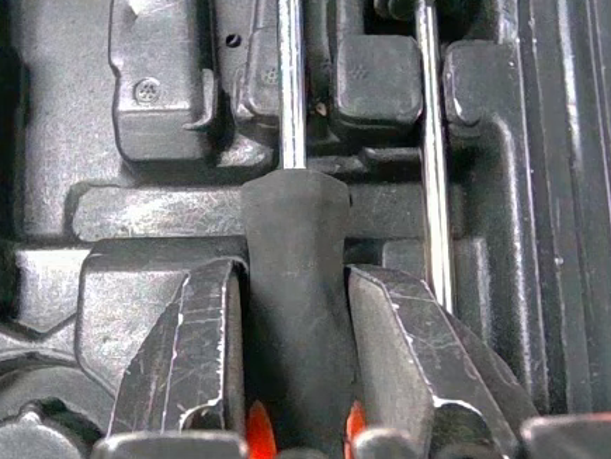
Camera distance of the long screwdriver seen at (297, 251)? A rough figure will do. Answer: It's about 0.10 m away.
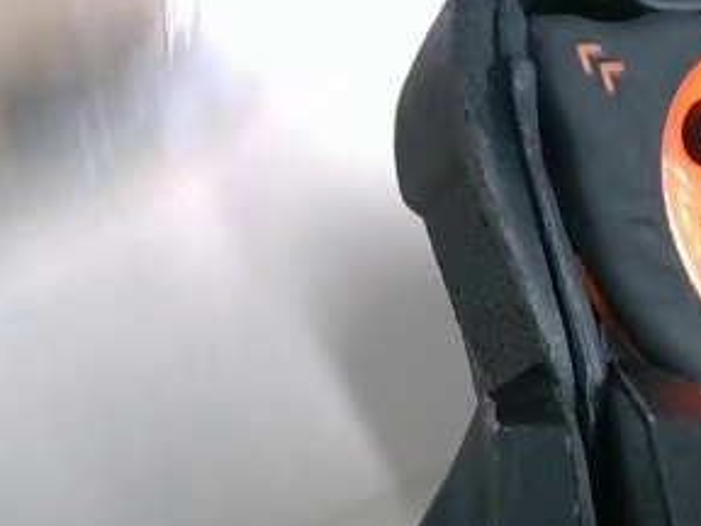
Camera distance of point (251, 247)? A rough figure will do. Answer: It's about 0.24 m away.
